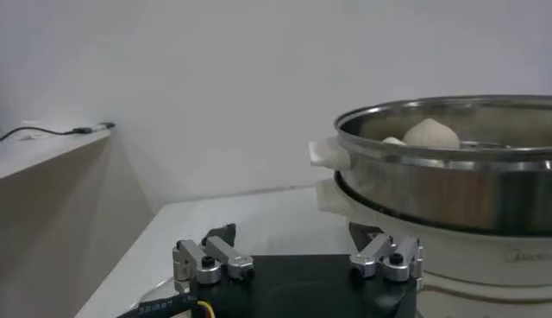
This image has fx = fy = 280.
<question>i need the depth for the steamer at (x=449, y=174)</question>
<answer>About 227 mm</answer>
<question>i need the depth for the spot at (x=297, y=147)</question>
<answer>About 693 mm</answer>
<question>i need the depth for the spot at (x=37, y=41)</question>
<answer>About 626 mm</answer>
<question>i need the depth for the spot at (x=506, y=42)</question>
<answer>About 613 mm</answer>
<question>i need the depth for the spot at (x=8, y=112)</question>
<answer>About 675 mm</answer>
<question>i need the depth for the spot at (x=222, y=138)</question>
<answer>About 689 mm</answer>
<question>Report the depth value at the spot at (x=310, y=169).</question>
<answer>About 711 mm</answer>
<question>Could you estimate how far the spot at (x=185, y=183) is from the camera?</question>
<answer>About 725 mm</answer>
